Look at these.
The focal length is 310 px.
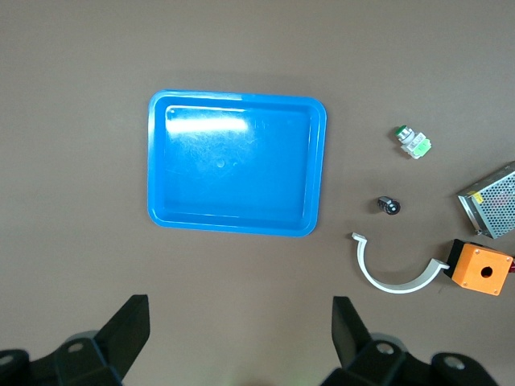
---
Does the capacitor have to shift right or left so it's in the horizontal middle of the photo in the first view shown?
Left
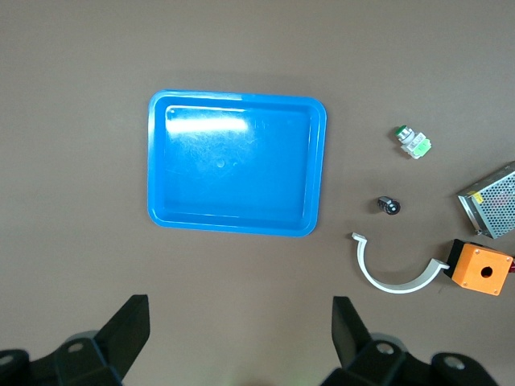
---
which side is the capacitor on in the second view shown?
Right
